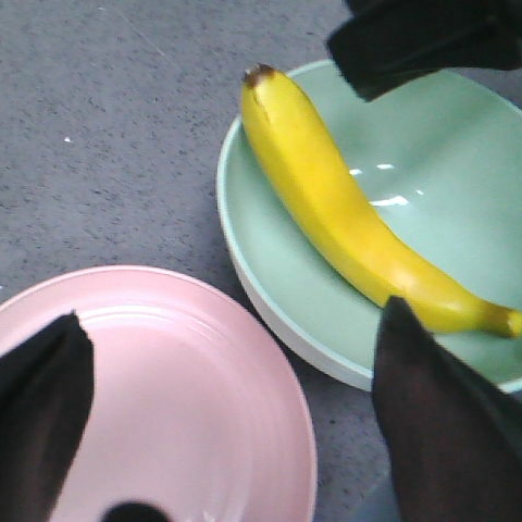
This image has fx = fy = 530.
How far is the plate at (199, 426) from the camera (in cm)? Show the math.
Actual span ~ 12.1 cm
Opposite edges: (120, 266), (120, 501)
Span in the image = 501 - 266 = 235 px
Depth = focal length * actual span / span in the image = 530 * 12.1 / 235 = 27.3 cm
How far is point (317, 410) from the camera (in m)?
0.304
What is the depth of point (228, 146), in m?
0.278
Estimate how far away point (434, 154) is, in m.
0.348
